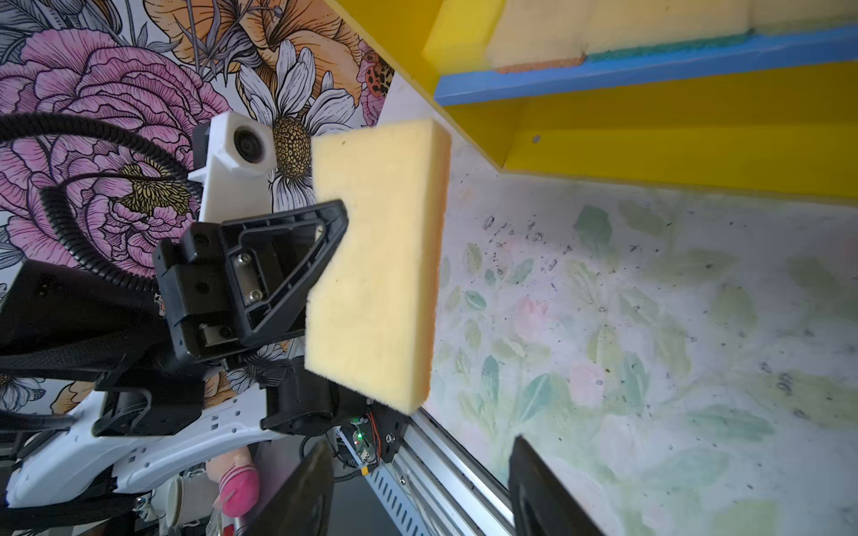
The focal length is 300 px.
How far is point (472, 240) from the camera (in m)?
0.40
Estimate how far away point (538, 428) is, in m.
0.29
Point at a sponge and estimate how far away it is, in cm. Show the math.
Position in the image: (382, 168)
Edges: (372, 397), (381, 126)
Apparent size = sqrt((381 - 372)^2 + (397 - 126)^2) = 271 px
True size: about 11.6 cm
Distance from the camera = focal length * true size / apparent size = 300 * 11.6 / 271 = 12.8 cm
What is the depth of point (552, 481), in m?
0.07
